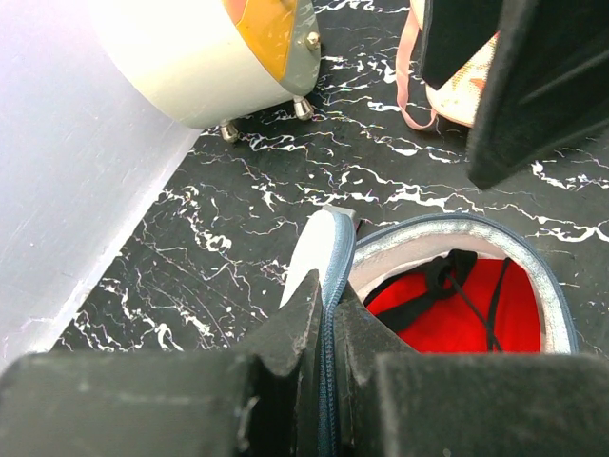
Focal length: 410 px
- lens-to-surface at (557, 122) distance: 0.128 m
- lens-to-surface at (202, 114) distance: 0.545 m
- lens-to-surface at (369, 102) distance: 0.527 m
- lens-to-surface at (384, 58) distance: 0.551 m
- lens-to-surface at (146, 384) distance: 0.033 m
